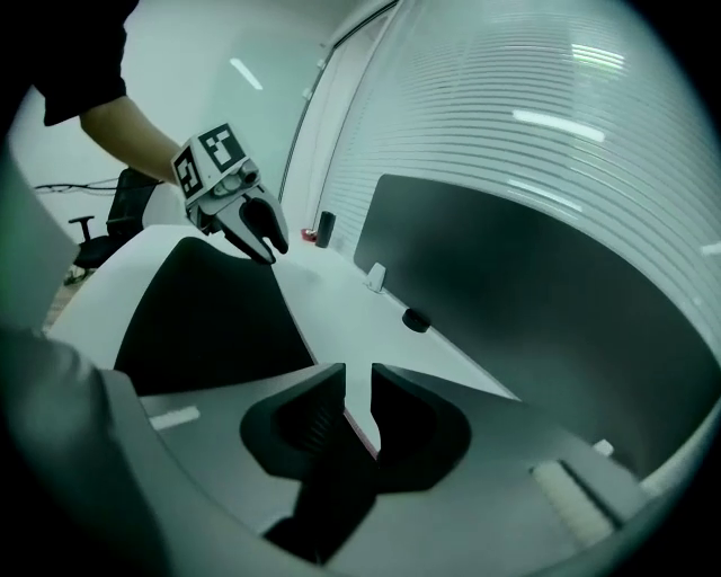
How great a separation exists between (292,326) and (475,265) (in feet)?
0.892

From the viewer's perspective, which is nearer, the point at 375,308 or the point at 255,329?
the point at 255,329

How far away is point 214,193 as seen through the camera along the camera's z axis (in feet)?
0.510

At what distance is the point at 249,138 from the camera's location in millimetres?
971

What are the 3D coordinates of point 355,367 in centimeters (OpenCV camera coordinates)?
(-0.5, 9.9, 18.4)

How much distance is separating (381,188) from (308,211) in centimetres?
173.6

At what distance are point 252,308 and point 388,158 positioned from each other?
459 millimetres

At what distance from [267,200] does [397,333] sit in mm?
293

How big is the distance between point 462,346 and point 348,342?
184mm

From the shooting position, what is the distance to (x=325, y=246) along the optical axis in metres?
0.555

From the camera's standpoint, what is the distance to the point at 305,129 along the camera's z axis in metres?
1.179

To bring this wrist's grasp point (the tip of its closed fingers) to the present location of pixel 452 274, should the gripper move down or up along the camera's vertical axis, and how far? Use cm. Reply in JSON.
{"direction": "up", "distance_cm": 6.5}

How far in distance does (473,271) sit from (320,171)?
1952 millimetres

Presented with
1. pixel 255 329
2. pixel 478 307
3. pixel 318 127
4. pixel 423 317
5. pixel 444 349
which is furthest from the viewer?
pixel 318 127

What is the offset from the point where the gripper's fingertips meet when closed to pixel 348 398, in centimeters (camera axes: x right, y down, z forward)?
(-0.4, 6.0, 4.1)

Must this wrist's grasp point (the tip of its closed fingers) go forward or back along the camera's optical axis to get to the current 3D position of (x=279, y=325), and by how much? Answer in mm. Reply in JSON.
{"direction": "forward", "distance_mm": 93}

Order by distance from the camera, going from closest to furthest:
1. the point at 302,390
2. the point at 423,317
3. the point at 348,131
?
the point at 302,390 < the point at 423,317 < the point at 348,131

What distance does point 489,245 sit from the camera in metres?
0.208

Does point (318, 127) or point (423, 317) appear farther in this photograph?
point (318, 127)

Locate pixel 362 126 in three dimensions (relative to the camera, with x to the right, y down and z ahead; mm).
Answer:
(7, -532, 466)

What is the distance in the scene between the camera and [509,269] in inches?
7.40

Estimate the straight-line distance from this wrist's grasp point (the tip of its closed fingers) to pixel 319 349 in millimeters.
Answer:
99

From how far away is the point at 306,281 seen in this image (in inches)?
13.04

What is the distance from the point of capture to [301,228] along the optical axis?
1.894 meters

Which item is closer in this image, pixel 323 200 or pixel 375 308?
pixel 375 308

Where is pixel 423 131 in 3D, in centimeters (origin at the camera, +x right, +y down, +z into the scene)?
(14.5, -34.7, 30.4)

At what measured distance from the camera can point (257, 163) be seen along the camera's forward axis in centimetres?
112.2
